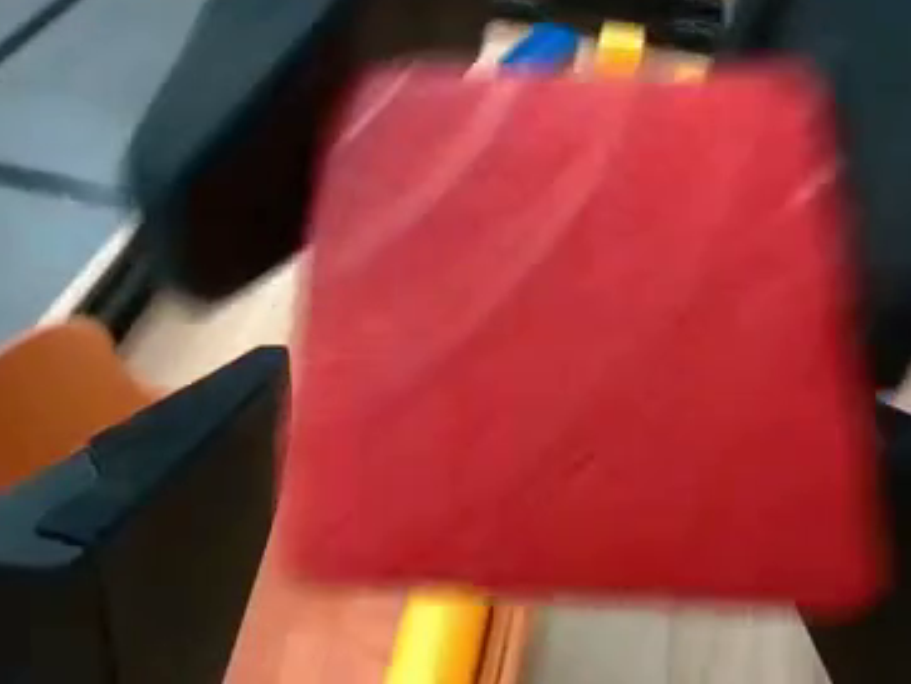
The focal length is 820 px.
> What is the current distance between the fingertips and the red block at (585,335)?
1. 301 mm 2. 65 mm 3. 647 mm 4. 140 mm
2.
